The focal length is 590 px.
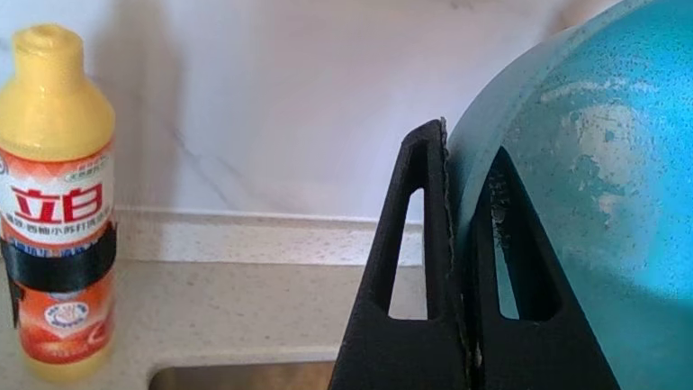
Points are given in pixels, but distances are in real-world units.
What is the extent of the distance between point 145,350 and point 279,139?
0.176m

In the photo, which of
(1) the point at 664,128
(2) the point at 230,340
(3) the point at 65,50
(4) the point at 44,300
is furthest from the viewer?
(2) the point at 230,340

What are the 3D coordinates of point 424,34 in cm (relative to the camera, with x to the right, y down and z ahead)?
(5.6, -11.5, 40.6)

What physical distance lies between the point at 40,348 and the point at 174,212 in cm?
13.4

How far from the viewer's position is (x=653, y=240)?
0.176 m

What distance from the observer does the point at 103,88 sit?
390 millimetres

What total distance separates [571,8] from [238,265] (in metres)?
0.334

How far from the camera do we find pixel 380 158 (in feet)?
1.533

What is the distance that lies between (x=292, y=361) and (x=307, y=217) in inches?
4.56

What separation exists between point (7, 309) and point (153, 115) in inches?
6.65

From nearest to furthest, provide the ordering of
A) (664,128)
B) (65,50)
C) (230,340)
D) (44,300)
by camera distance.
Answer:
(664,128)
(65,50)
(44,300)
(230,340)

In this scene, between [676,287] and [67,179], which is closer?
[676,287]

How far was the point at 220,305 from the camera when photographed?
1.507 feet

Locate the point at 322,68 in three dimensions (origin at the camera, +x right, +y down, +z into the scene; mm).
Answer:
(-16, -89, 410)

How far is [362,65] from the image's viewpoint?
0.413m

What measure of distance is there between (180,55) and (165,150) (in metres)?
0.076

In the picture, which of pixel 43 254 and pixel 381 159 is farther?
pixel 381 159

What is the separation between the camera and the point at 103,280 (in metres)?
0.355

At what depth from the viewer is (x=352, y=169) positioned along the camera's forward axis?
1.539ft

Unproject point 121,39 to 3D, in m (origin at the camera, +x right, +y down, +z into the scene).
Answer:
(-0.141, -0.098, 0.371)

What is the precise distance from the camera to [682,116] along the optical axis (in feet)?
0.538

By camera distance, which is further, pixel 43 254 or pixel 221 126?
pixel 221 126

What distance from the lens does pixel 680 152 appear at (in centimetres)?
16.8
